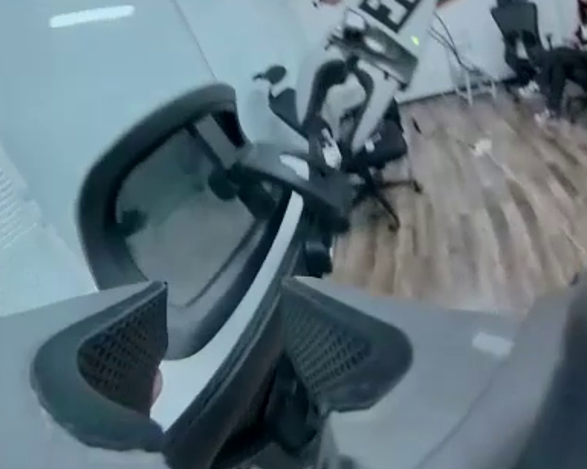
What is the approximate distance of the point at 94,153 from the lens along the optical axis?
1.899 feet

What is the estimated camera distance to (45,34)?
272 mm

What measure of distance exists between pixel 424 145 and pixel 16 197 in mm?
2638

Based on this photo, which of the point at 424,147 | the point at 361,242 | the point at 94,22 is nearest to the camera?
the point at 94,22

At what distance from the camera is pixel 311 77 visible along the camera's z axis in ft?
0.772

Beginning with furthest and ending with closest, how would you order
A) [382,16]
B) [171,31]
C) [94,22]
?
[171,31], [94,22], [382,16]

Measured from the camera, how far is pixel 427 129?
2.097m

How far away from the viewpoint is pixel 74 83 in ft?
1.431

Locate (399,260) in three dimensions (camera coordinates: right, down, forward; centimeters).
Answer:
(59.4, 15.9, 134.2)

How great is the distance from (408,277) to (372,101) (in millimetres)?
1207

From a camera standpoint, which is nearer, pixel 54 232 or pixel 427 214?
pixel 54 232

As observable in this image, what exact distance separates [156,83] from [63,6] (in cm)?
52.6

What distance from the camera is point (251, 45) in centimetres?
131.7

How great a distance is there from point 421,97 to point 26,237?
12.007 feet

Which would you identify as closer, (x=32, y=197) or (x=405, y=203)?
(x=32, y=197)

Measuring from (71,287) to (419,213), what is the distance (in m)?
1.863

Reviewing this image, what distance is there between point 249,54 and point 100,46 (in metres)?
1.130

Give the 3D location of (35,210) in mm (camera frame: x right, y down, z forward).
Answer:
(-789, -18, 439)

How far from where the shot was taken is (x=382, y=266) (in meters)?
1.362

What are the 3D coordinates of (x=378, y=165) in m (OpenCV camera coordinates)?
(0.540, -0.401, 1.414)

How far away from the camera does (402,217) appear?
5.007 ft

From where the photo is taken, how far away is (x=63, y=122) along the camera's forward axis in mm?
450

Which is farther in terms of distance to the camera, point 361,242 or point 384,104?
point 361,242
